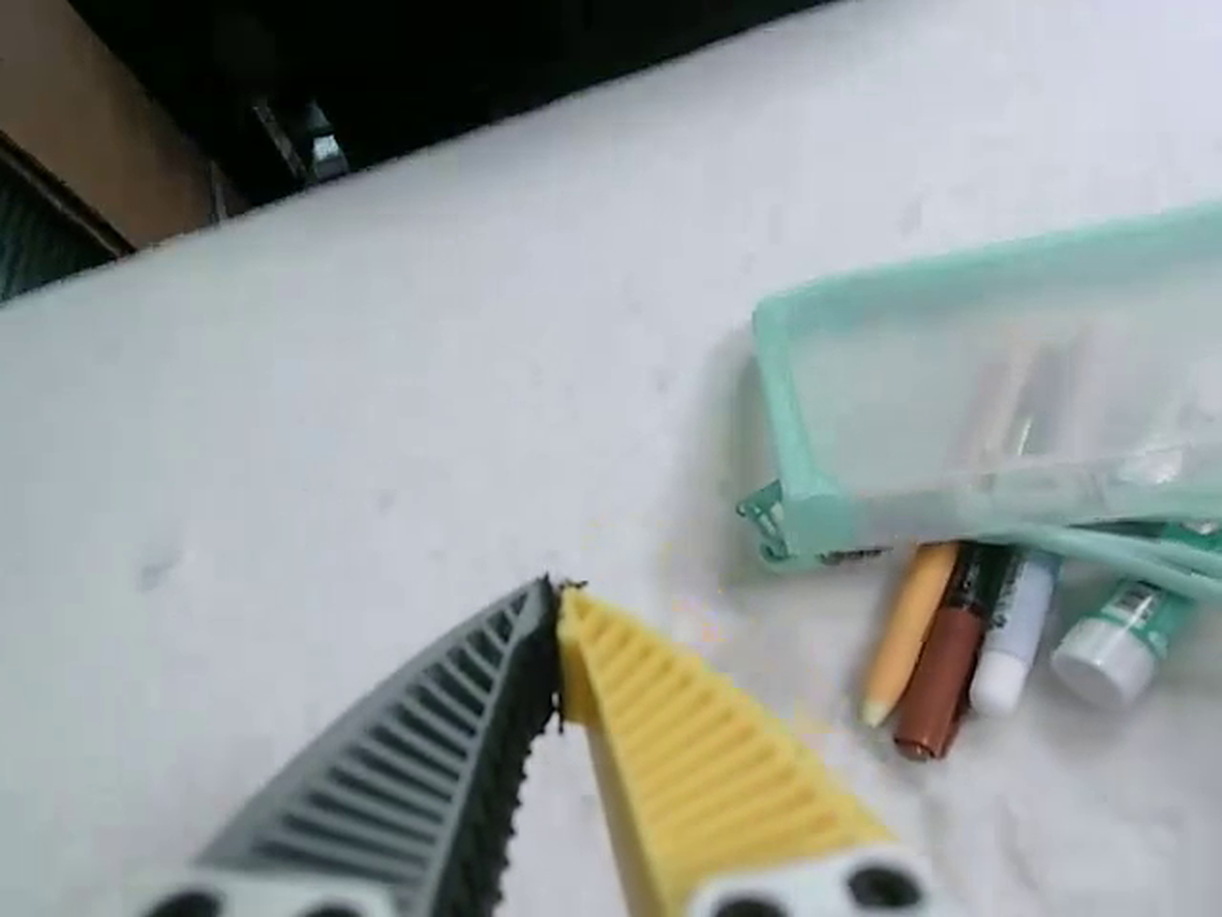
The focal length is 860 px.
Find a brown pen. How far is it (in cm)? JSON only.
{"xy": [936, 698], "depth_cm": 20.1}
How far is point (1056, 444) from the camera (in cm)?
24.8
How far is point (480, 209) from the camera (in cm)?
35.9
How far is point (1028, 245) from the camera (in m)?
0.28
